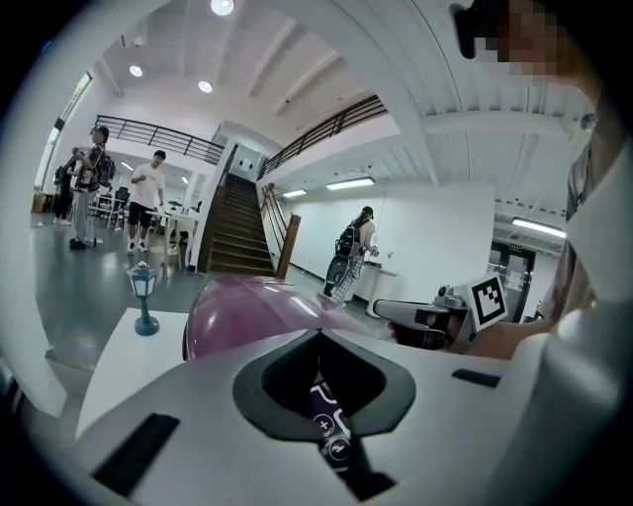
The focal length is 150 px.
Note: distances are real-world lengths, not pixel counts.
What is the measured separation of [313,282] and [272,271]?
3.219 ft

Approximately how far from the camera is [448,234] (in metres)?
1.855

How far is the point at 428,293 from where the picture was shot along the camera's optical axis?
1.966 m

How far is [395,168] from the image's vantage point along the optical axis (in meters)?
2.318

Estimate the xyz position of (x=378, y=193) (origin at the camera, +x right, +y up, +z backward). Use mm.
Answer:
(1301, 1329, -2872)

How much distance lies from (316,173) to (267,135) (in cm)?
449.6

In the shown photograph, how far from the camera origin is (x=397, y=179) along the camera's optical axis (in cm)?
259.1

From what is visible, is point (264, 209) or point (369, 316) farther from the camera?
point (264, 209)

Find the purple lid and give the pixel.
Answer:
(248, 311)

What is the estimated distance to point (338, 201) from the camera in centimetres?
366.4

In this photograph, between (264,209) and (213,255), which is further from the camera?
(264,209)

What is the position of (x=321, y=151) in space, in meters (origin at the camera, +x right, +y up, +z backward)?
(0.104, 1.945, -2.441)

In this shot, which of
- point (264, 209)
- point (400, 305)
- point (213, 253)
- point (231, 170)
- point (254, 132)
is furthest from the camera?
point (231, 170)

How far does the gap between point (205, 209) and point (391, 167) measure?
314.4 cm

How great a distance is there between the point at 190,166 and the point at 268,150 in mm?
3602

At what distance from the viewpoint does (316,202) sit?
4.314 metres

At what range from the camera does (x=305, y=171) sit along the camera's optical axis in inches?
121.48

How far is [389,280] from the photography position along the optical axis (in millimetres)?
2192
